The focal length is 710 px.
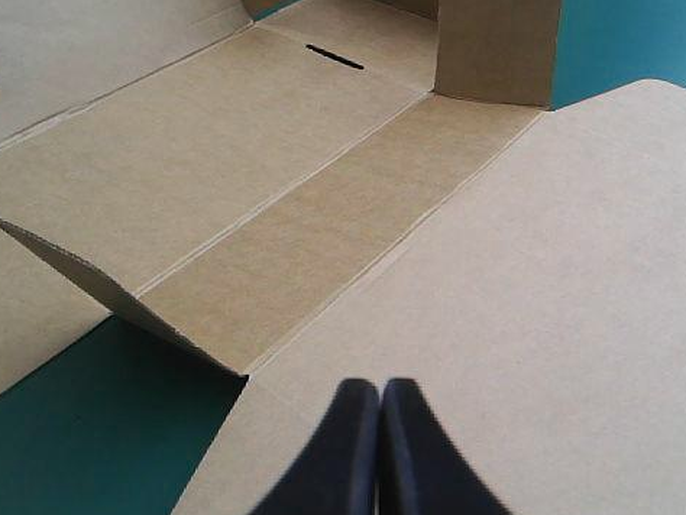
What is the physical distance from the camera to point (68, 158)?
467 millimetres

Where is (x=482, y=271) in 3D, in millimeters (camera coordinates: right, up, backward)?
(74, -7, -375)

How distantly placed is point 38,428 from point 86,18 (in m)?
0.308

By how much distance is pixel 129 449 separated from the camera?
0.307 m

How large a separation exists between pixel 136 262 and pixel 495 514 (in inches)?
13.30

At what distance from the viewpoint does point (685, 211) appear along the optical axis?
0.406m

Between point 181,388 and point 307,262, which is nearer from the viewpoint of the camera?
point 181,388

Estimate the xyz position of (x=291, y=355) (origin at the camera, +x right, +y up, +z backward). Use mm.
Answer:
(-24, -46, -339)

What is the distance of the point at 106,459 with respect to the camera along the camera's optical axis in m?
0.304

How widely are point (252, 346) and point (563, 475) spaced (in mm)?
150

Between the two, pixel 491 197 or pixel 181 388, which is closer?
pixel 181 388

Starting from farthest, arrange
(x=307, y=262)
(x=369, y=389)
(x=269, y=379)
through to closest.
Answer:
(x=307, y=262), (x=269, y=379), (x=369, y=389)

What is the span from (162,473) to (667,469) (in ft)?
0.671

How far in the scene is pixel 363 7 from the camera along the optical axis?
2.039 ft

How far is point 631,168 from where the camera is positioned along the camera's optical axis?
0.439 m

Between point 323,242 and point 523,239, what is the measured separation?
0.364ft

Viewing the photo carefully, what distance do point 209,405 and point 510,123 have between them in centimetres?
28.2

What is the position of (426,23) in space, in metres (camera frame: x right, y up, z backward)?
(0.070, 0.197, -0.596)

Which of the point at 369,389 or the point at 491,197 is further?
the point at 491,197

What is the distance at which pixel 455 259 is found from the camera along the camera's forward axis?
0.382 m

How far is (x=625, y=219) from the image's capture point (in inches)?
15.86

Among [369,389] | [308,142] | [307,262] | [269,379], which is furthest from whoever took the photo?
[308,142]

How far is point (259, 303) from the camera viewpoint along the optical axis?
0.365 metres
